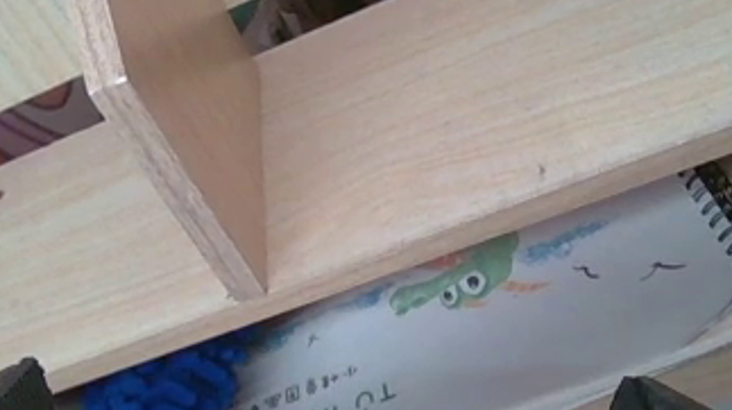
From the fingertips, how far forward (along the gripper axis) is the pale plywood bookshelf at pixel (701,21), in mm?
~167 millimeters
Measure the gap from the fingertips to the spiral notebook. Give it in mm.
~239 millimeters
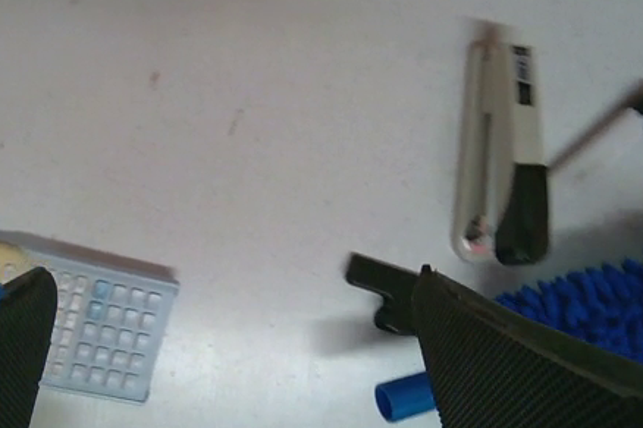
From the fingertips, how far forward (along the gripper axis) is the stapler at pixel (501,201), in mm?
~162 millimeters
